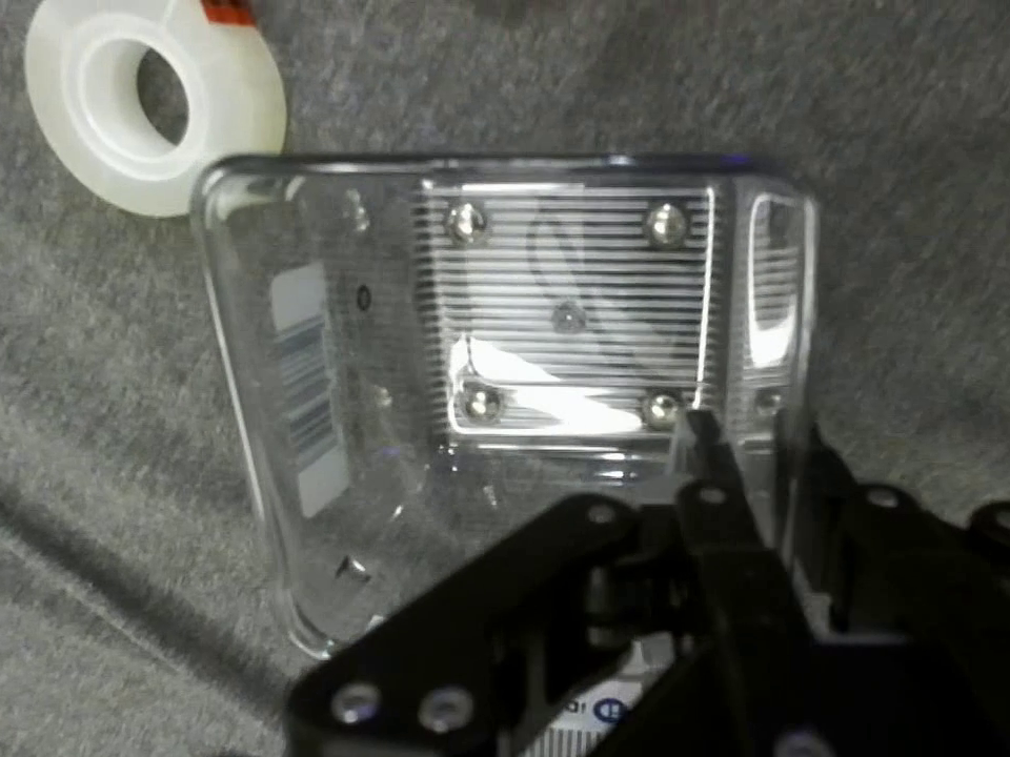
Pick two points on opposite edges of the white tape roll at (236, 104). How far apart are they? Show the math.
Physical size ≈ 6.0 cm
Edge pixels: (33, 109), (287, 109)
Size in pixels = 287 - 33 = 254 px
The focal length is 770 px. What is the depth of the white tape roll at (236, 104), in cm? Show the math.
Distance = focal length × physical size / size in pixels = 770 × 6.0 / 254 = 18.2 cm
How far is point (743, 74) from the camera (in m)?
0.181
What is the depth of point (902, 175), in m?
0.187
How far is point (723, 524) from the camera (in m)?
0.119
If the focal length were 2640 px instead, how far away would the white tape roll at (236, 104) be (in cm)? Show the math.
Distance = focal length × physical size / size in pixels = 2640 × 6.0 / 254 = 62.4 cm
